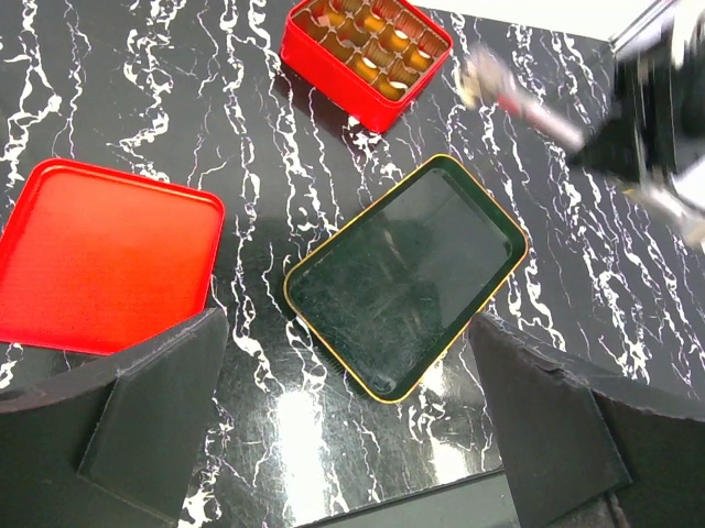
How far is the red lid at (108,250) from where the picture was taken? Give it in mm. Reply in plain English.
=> 425 millimetres from the camera.
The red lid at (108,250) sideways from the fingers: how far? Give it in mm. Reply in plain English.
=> That's 244 millimetres to the left.
